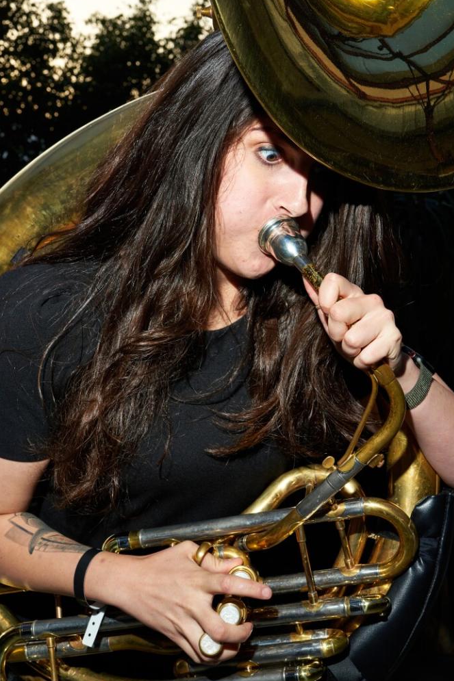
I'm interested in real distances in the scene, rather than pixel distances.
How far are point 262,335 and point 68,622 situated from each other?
443 mm

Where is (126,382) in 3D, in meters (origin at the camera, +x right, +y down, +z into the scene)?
(-0.12, 0.05, 1.17)

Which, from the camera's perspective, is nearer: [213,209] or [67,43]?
[213,209]

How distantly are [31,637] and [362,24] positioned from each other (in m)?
0.84

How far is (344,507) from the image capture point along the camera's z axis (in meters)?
1.16

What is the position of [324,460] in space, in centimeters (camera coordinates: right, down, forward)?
(12, 15, 119)

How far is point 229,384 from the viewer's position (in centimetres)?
126

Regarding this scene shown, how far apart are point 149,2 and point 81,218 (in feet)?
5.88

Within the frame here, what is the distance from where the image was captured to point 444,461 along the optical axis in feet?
4.01

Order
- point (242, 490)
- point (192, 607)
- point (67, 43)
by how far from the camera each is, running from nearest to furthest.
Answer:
1. point (192, 607)
2. point (242, 490)
3. point (67, 43)

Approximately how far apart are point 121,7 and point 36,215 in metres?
1.73

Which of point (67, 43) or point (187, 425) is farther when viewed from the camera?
point (67, 43)

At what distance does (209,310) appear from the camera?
1.27 meters

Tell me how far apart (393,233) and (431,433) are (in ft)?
1.04

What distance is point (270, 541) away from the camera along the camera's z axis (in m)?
1.14

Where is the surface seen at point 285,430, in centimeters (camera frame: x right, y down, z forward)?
(8, 12, 126)

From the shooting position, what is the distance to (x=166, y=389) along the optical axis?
1.21 m

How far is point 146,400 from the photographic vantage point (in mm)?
1190

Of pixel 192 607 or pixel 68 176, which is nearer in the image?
pixel 192 607

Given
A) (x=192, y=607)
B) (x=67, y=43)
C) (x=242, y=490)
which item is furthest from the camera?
(x=67, y=43)

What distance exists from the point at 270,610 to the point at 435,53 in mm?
694

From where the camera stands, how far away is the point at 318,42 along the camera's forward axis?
100 cm

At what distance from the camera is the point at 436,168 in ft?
3.51
